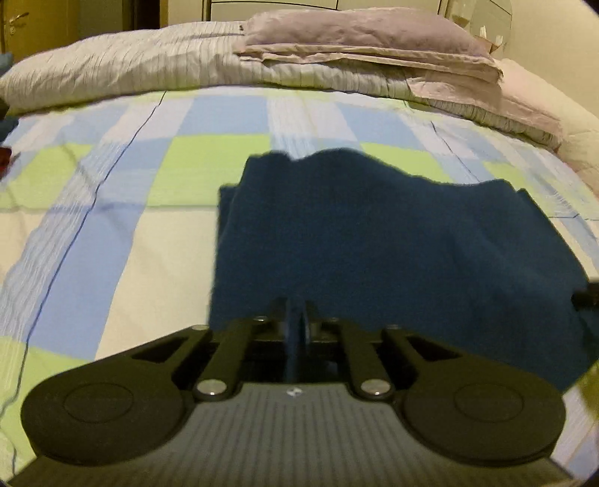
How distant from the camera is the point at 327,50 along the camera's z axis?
565 millimetres

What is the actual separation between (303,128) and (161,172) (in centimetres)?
25.9

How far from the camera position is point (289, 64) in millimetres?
567

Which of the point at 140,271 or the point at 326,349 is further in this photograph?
the point at 140,271

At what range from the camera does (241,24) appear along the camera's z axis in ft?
2.759

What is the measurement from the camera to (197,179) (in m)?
0.316

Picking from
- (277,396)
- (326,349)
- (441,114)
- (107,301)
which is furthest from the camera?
(441,114)

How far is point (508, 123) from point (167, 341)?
107.6 cm

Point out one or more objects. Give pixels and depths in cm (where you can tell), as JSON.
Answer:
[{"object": "folded mauve cover", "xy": [367, 33], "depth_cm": 56.1}, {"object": "striped grey duvet", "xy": [123, 71], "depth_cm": 46.2}, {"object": "dark blue garment", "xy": [393, 239]}]

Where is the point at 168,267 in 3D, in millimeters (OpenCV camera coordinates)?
(-109, 25, 221)

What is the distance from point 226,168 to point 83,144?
28.6cm

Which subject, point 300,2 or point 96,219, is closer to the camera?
point 96,219

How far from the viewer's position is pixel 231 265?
0.194 meters

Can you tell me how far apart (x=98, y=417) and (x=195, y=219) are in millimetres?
243

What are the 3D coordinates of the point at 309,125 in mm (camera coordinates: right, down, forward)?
(27, -205, 471)

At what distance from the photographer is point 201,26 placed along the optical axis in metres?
0.786

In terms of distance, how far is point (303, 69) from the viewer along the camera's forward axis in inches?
22.67

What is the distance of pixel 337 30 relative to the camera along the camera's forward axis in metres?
0.553
